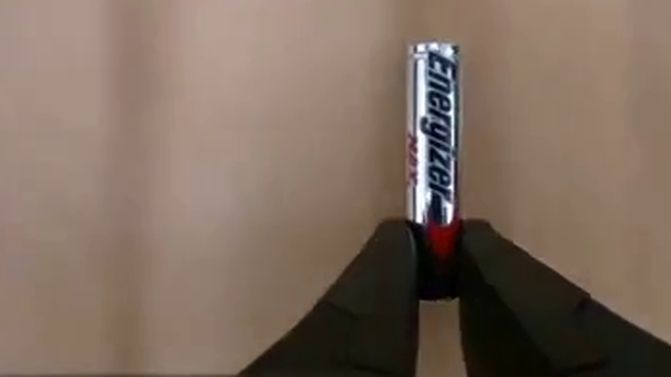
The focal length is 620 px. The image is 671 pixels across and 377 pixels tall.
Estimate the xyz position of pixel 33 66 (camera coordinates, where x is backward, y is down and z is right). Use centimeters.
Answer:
(-9.2, -1.8, -4.3)

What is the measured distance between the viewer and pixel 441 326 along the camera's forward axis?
100 millimetres

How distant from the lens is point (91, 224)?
3.71 inches

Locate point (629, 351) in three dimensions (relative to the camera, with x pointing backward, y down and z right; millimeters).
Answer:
(-62, 17, 30)

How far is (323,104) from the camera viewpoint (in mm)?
93

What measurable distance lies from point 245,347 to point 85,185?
0.03m

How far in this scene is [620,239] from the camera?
96 millimetres

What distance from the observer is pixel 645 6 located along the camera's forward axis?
0.09 metres

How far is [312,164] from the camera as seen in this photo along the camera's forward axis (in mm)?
94

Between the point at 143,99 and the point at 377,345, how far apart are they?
0.169 ft

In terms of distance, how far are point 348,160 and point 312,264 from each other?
0.02 m

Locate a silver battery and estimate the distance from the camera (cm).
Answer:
(433, 139), 8.9 cm

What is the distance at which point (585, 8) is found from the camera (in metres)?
0.09

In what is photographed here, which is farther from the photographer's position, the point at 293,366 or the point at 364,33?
the point at 364,33

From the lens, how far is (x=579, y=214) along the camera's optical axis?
0.314 ft

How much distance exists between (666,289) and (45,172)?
0.10m

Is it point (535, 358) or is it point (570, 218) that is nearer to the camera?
point (535, 358)

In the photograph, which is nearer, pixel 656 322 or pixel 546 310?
pixel 546 310
